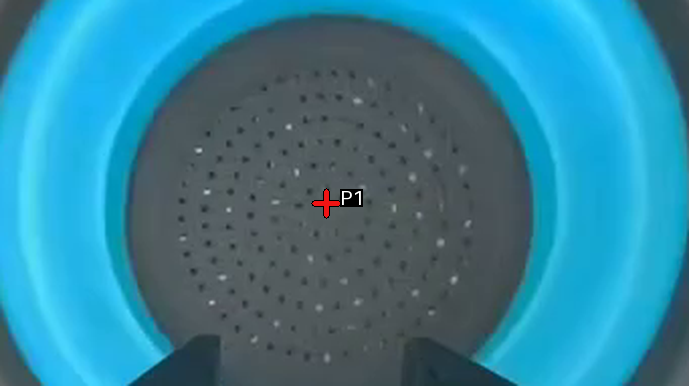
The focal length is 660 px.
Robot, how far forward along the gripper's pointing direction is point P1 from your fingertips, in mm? 127
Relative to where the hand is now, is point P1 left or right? right
